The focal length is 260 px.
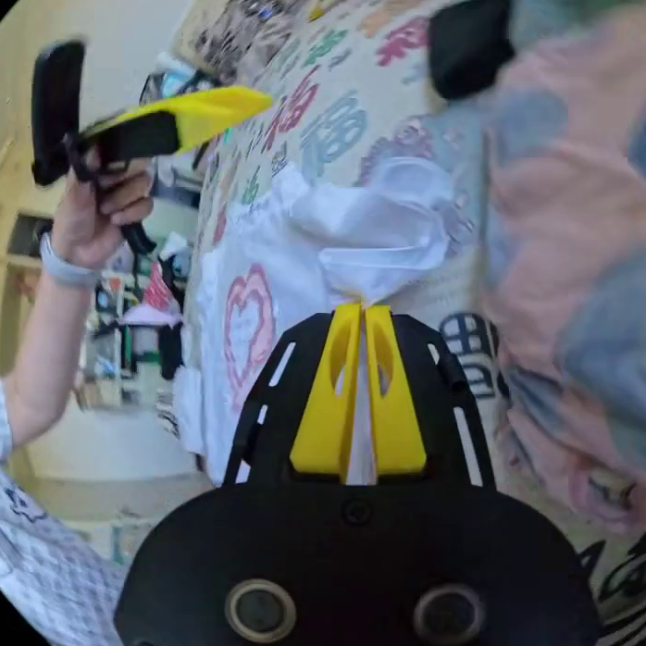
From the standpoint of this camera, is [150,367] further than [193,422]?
Yes

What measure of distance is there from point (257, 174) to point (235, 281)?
0.828 ft

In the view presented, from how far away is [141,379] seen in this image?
2.219m

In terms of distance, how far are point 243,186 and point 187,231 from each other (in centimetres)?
238.5

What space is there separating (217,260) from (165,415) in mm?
696

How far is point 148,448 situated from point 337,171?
344.3cm

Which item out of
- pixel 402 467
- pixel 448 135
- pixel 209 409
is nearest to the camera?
pixel 402 467

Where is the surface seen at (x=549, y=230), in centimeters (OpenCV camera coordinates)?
(10.2, -4.2, 8.4)

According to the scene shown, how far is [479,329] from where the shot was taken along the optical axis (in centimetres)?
16.9

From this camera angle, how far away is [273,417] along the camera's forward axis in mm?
73

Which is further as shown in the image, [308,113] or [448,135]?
[308,113]

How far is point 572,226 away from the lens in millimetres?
70

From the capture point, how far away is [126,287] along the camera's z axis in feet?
7.212

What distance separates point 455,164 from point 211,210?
3.224 ft

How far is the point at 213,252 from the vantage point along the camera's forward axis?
76.4 cm

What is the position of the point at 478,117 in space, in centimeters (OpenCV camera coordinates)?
(13.6, -18.9, 16.4)

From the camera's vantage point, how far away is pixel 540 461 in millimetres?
95

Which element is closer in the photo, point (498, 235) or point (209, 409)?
point (498, 235)

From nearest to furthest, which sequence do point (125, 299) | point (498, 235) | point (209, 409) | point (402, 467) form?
point (402, 467), point (498, 235), point (209, 409), point (125, 299)

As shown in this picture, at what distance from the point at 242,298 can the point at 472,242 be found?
1.400 feet

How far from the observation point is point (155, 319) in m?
1.396

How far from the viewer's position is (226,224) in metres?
0.693

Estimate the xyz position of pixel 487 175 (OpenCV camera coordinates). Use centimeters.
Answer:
(12.9, -11.9, 16.1)
